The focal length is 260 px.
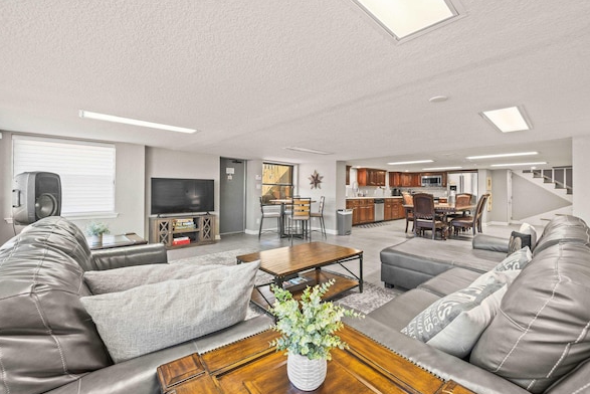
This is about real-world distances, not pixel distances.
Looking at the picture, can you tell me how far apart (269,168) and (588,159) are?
6496 mm

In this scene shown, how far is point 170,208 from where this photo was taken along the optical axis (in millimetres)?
5658

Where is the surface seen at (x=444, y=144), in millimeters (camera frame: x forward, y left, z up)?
(4486, -2656, 938)

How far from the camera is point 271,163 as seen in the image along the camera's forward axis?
25.3 ft

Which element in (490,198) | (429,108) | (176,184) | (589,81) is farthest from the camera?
(490,198)

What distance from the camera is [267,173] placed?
7714 millimetres

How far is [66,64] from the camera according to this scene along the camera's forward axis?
186 centimetres

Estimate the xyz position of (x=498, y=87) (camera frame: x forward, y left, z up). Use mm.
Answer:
(2093, -1694, 910)

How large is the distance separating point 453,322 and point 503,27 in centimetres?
151

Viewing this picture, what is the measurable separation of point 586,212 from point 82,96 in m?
6.41

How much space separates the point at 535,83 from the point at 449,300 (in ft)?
6.55

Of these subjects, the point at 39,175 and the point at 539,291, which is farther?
the point at 39,175

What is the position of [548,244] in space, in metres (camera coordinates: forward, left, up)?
(1.57, -1.58, -0.29)

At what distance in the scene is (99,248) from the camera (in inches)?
112

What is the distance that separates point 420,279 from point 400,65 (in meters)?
2.13

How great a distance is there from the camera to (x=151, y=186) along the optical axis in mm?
5468

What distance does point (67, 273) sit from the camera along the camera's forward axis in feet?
3.41

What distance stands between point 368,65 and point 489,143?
379cm

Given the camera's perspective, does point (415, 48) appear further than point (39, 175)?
No

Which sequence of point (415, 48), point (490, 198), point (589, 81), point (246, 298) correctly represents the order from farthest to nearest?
point (490, 198), point (589, 81), point (415, 48), point (246, 298)

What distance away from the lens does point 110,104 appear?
105 inches

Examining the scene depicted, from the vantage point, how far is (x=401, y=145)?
468 centimetres

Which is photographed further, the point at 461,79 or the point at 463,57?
the point at 461,79
